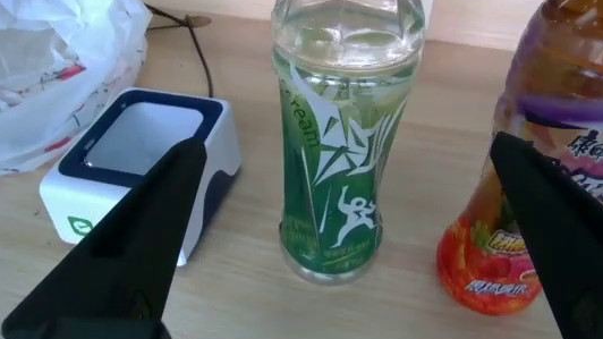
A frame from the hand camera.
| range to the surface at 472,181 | 325 millimetres |
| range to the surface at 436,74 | 463 millimetres |
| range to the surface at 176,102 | 294 millimetres |
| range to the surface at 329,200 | 194 millimetres |
